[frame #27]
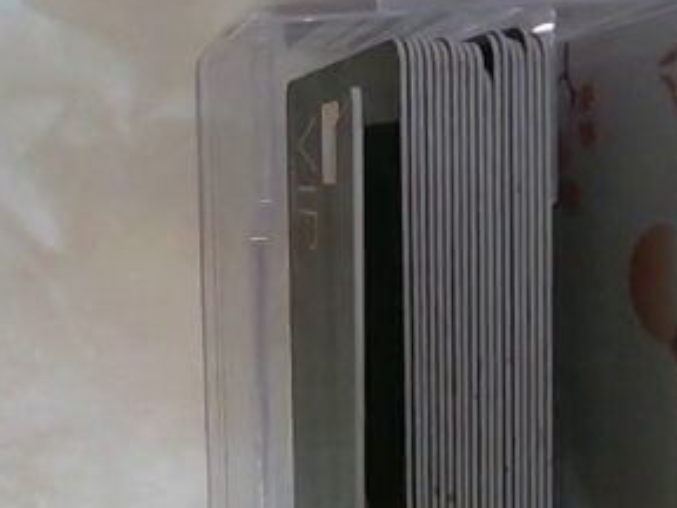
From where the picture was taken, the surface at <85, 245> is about 0.16 m away.
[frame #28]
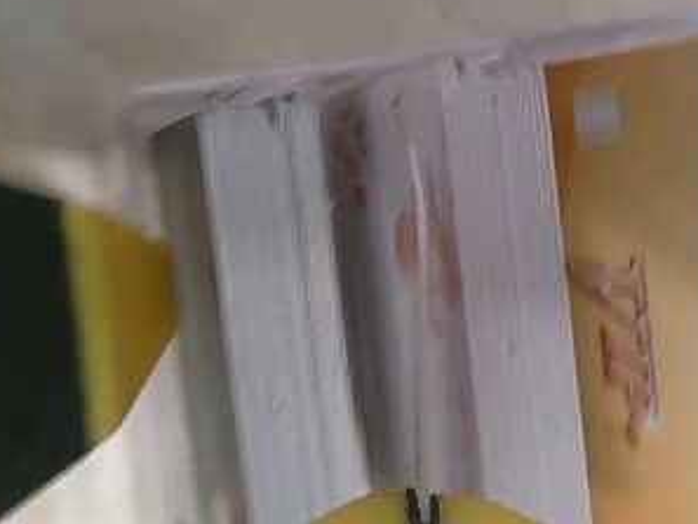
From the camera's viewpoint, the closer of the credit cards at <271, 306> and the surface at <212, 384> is the credit cards at <271, 306>.
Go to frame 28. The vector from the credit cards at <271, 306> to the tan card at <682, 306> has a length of 0.07 m.
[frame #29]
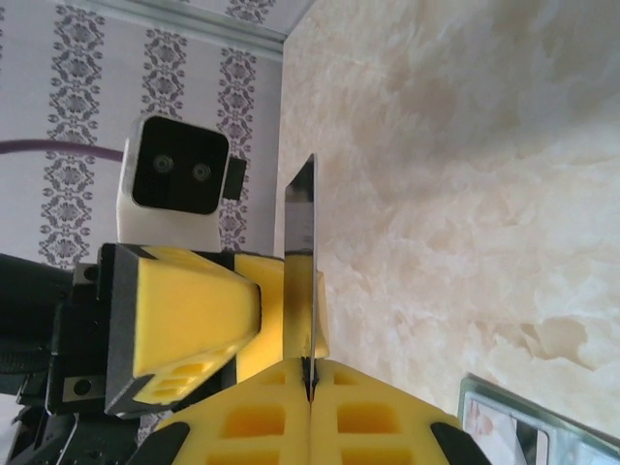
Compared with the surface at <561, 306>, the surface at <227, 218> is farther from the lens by 0.50 m.
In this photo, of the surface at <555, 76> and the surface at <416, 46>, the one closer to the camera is the surface at <555, 76>.
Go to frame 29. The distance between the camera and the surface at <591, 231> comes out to 0.21 m.
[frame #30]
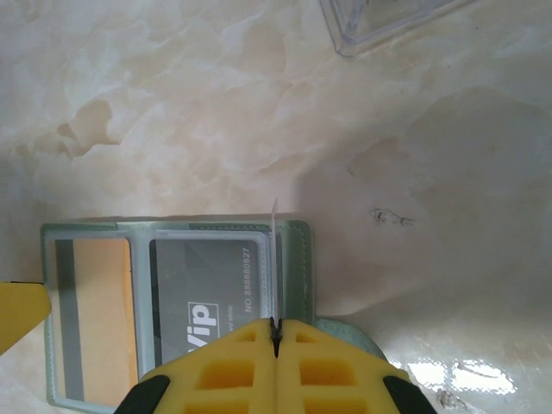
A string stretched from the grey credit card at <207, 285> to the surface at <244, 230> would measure 0.03 m.
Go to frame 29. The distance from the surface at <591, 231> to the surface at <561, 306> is 0.05 m.
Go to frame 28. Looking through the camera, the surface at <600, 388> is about 0.16 m away.
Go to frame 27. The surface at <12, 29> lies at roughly 0.16 m from the camera.
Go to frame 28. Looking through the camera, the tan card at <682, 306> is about 0.14 m away.
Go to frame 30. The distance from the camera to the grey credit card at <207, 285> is 0.15 m.
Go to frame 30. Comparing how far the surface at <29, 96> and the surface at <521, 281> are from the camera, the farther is the surface at <29, 96>.
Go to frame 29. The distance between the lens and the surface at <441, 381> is 0.31 m.
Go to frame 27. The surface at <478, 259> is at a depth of 0.10 m.
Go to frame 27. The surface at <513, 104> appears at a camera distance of 0.10 m.
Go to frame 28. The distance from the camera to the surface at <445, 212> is 0.14 m.
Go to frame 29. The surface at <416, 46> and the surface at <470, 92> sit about 0.09 m from each other.
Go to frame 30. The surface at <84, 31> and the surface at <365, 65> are 0.15 m apart.
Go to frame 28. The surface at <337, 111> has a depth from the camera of 0.16 m.
